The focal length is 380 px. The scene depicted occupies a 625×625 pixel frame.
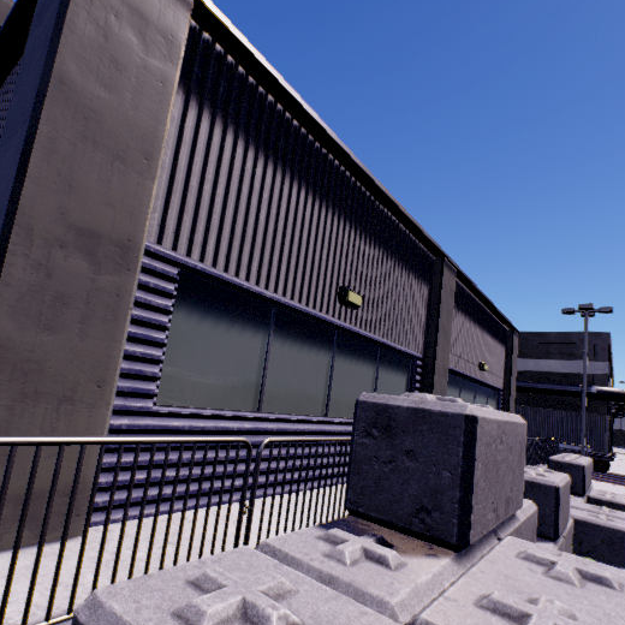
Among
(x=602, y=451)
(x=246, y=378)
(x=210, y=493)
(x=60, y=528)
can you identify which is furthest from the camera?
(x=602, y=451)

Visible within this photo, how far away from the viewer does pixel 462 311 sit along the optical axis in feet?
36.0

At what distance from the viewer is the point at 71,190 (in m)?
2.99

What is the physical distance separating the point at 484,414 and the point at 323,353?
3.35m

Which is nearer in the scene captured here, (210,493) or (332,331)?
(210,493)

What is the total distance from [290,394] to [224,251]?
7.20 feet

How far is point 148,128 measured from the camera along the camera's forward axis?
3.52 m

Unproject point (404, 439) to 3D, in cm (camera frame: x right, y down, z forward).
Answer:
(69, 96, 285)

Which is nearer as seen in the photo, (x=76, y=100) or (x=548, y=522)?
(x=76, y=100)

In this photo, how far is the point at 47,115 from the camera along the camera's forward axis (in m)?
2.89

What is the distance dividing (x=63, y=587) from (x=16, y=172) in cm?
277

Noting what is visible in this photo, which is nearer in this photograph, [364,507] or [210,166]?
[364,507]

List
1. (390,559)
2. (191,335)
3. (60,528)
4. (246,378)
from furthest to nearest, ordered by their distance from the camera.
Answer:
(246,378)
(191,335)
(60,528)
(390,559)

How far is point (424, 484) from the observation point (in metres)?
2.67

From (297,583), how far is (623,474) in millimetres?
37890

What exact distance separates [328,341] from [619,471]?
36.9m

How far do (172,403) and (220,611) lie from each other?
2743mm

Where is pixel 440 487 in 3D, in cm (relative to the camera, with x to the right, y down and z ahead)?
(89, 122, 261)

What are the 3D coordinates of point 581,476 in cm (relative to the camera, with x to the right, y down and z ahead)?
(811, 498, 1140)

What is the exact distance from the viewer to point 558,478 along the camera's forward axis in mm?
7004

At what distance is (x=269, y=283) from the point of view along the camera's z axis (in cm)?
494

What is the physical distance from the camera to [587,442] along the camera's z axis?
26.4 meters

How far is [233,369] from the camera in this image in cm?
458
